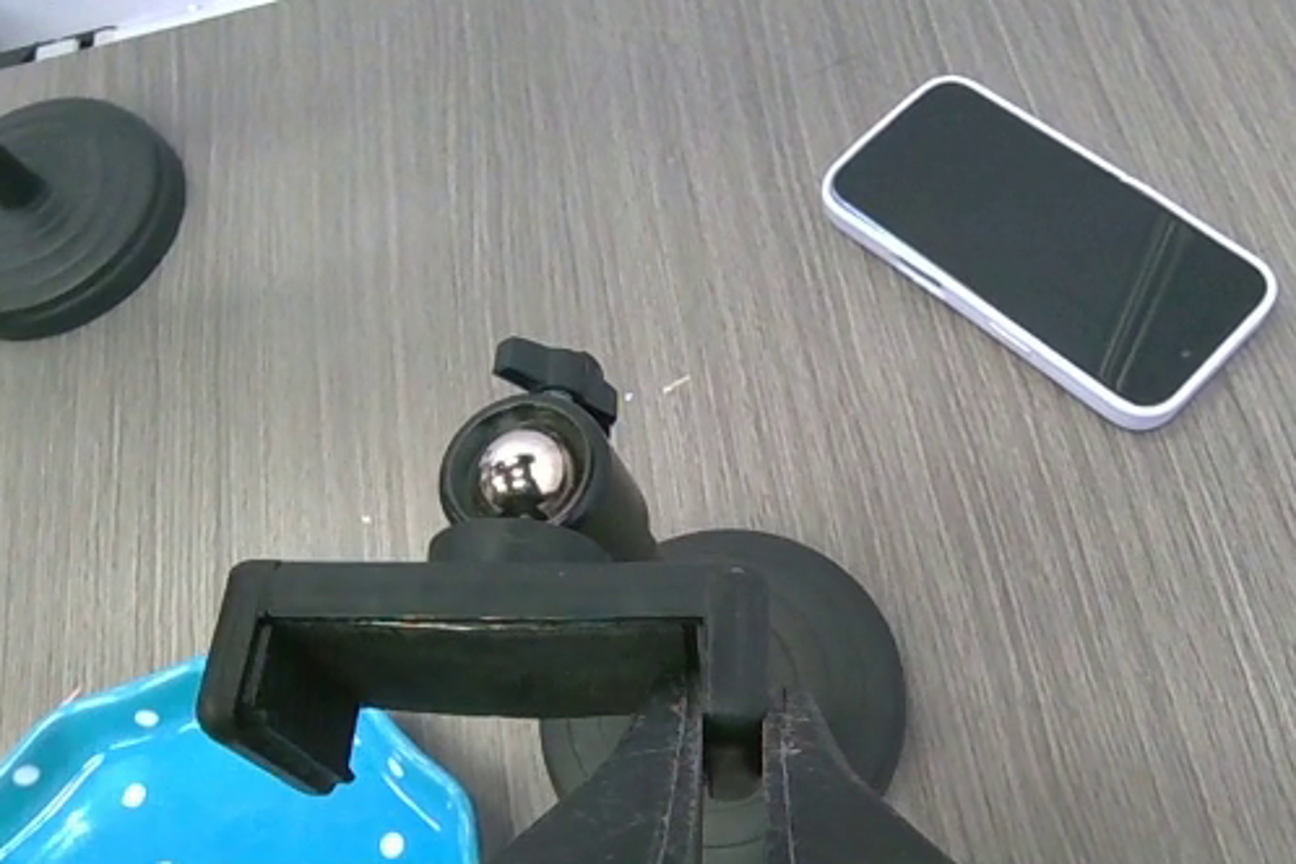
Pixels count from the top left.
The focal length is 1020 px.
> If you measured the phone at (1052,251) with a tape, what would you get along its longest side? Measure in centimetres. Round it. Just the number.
15
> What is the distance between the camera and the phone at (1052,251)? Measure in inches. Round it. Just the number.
14
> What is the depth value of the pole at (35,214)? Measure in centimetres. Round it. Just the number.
41
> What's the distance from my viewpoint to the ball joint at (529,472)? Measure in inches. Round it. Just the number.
6
